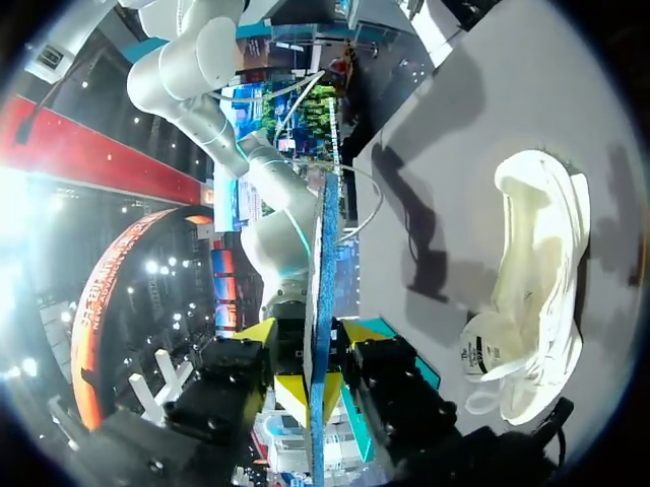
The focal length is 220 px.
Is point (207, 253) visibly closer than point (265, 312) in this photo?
No

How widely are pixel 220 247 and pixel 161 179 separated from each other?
9.068ft

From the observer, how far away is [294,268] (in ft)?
1.164

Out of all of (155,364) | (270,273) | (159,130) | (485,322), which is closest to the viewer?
(485,322)

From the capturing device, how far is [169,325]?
4.482 metres

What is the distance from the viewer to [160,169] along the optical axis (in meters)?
3.932

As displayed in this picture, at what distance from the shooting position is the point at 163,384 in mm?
3462

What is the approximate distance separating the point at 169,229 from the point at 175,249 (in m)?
0.612

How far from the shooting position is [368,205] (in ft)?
2.561

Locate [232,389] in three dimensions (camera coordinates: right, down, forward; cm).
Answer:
(-2.9, 5.0, 5.7)

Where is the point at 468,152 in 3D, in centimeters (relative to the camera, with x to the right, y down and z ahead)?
(23.9, -14.3, 25.6)

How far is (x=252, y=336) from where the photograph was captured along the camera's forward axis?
88 mm

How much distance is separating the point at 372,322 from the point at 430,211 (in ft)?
1.361

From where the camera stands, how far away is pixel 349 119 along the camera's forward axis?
2.933m

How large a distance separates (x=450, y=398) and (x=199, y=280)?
704.2 cm

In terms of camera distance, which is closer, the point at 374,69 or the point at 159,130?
the point at 374,69

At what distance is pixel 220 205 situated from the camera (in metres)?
2.052
